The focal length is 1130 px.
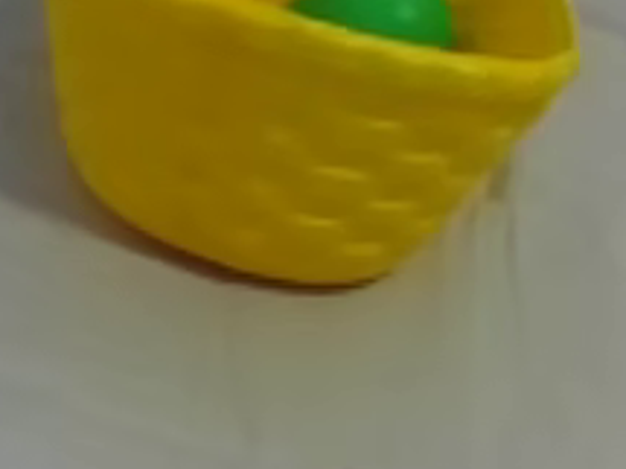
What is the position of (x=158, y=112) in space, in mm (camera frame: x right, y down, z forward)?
(-53, -42, 385)

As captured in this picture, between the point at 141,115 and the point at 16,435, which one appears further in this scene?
the point at 141,115

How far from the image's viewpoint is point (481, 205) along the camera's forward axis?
52.7 centimetres

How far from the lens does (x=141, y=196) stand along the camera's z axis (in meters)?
0.417

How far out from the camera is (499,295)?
1.566 feet

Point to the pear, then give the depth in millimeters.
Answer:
(377, 1), 492 millimeters

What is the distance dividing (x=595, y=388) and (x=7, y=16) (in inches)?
13.30

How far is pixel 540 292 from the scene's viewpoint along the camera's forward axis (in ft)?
1.599

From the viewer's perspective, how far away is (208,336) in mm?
414

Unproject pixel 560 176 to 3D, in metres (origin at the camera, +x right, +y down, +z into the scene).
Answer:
(0.126, -0.031, 0.569)

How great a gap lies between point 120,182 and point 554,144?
26.6cm

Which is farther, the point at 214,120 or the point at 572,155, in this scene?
the point at 572,155

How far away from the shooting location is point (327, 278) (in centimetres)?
43.2

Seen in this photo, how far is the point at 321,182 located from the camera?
0.392 meters

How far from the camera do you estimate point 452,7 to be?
0.535m

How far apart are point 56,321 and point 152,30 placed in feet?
0.369

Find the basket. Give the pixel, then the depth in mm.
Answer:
(283, 147), 380 mm

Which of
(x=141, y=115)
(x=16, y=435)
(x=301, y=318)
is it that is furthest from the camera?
(x=301, y=318)

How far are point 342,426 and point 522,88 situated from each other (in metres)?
0.134
